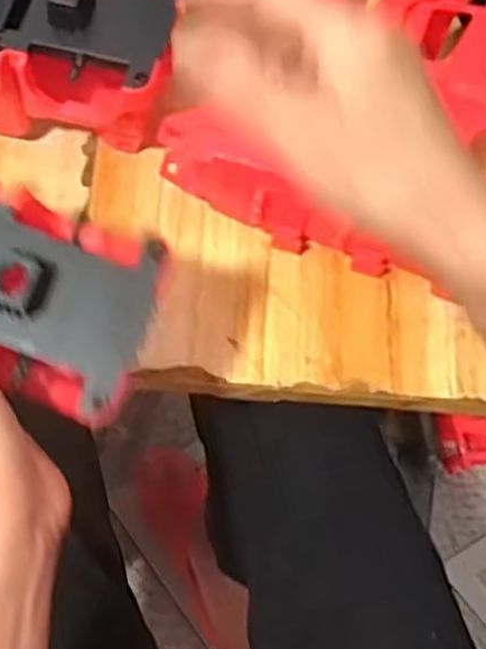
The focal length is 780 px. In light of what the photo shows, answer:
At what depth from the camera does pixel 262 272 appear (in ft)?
1.49

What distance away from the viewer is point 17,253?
0.30 m

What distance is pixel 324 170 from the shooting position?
0.928ft

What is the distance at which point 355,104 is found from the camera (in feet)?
0.90

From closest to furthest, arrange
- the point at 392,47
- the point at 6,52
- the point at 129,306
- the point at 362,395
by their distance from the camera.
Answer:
the point at 392,47 < the point at 129,306 < the point at 6,52 < the point at 362,395

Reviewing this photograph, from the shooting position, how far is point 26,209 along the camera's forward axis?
1.038 feet

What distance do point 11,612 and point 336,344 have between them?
0.23 m

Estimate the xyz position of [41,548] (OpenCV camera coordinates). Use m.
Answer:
(-0.079, 0.088, 0.295)

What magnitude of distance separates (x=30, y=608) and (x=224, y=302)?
20.7cm

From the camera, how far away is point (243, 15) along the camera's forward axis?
0.960ft

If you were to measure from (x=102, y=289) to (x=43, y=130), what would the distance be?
20.8 cm

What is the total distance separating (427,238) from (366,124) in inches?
1.77

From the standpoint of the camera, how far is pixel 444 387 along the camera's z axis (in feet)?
1.43

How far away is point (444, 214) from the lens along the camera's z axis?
0.28 m

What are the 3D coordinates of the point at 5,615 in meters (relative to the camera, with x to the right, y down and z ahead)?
(-0.090, 0.110, 0.283)

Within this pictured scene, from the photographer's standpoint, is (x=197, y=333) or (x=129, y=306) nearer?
(x=129, y=306)

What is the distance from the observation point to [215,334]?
0.43 metres

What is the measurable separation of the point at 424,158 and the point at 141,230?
21.7 cm

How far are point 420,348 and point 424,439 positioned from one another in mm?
531

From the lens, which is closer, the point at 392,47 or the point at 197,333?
the point at 392,47

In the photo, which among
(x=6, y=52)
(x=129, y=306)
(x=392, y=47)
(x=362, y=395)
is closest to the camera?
(x=392, y=47)

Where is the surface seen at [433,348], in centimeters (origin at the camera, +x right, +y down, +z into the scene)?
(10.3, 1.3, 44.5)

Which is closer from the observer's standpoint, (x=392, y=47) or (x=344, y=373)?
(x=392, y=47)
